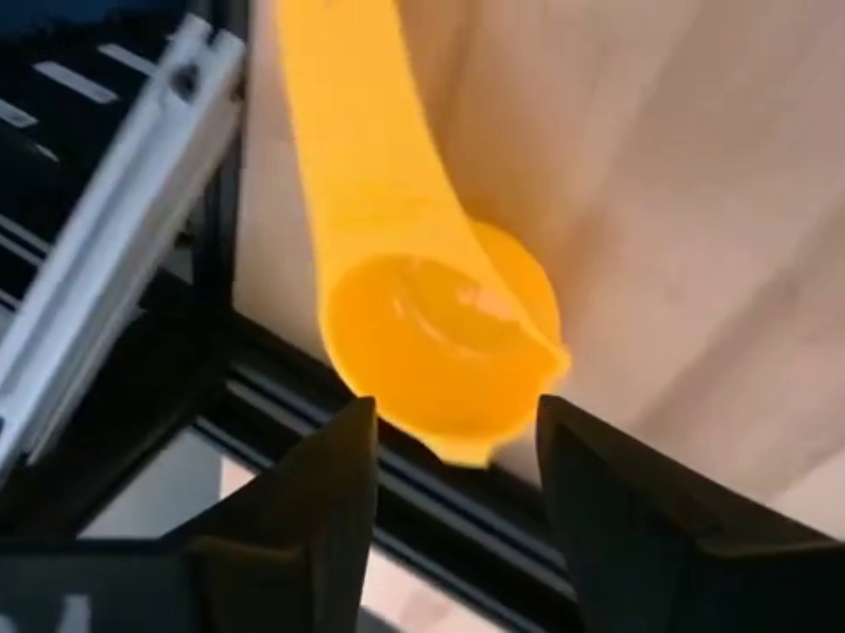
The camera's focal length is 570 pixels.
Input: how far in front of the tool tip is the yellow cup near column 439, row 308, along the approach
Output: 0.065 meters
